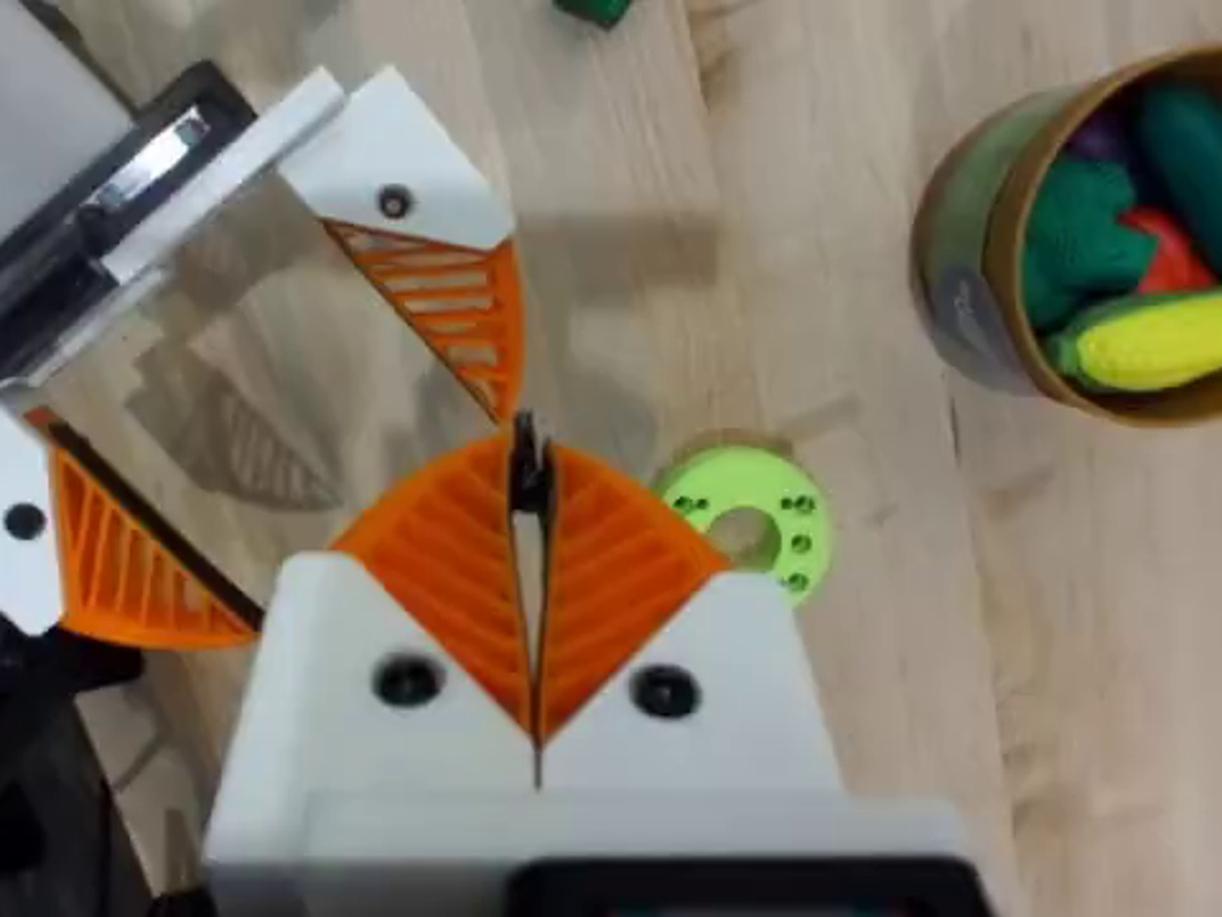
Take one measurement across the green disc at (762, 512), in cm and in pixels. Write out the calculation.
Physical size ≈ 8.5 cm
Endpoints: (696, 454), (827, 568)
Size in the image = √((827 - 696)² + (568 - 454)²) = 174 px
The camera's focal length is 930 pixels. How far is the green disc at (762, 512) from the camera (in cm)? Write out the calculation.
Distance = focal length × physical size / size in the image = 930 × 8.5 / 174 = 45.4 cm
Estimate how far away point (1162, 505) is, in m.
0.467
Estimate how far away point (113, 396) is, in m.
0.421
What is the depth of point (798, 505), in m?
0.443
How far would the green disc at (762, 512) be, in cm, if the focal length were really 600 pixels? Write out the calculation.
Distance = focal length × physical size / size in the image = 600 × 8.5 / 174 = 29.3 cm
